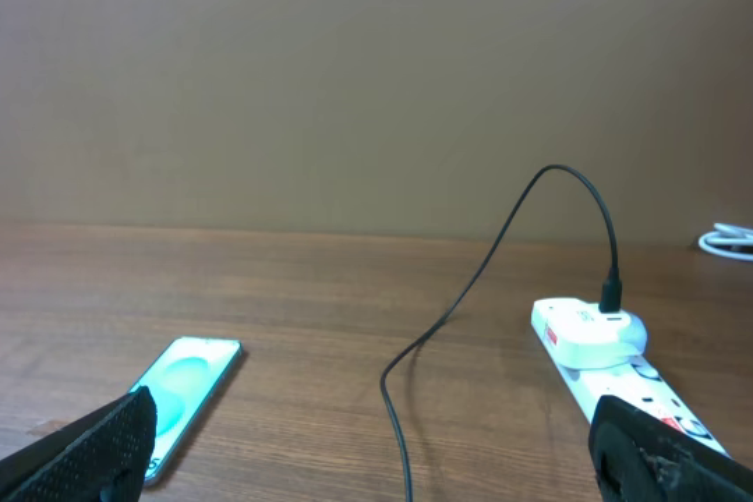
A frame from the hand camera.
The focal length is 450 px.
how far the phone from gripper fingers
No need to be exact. about 33 cm
